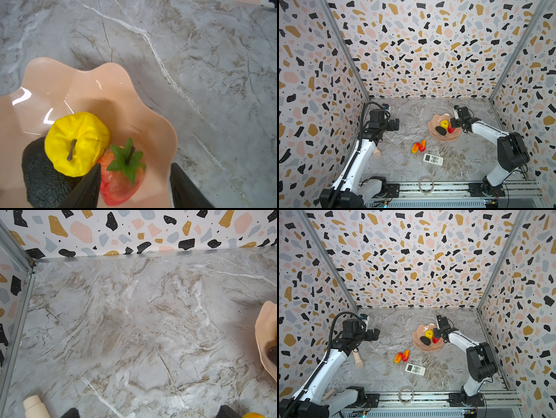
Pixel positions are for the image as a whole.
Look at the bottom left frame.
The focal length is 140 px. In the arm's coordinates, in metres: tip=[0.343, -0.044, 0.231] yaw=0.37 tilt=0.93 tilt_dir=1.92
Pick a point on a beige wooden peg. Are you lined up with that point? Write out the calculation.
Beige wooden peg: at (35, 412)
Going straight down, the gripper lands at: (144, 409)
Gap right in the image ≈ -0.197 m
Gap up in the image ≈ -0.003 m
Image right, in the arm's axes = (cos(yaw), sin(yaw)) = (cos(0.37), sin(0.37)) = (0.932, 0.362)
Image up, in the arm's axes = (-sin(yaw), cos(yaw)) = (-0.362, 0.932)
Move = gap right × image right + gap up × image up = -0.197 × (0.932, 0.362) + (-0.003) × (-0.362, 0.932) = (-0.183, -0.074) m
Target = tip + move = (0.343, -0.044) + (-0.183, -0.074) = (0.160, -0.118) m
Distance to move = √((-0.183)² + (-0.074)²) = 0.197 m
Lined up (within 0.02 m)? 0.197 ≥ 0.02, so no
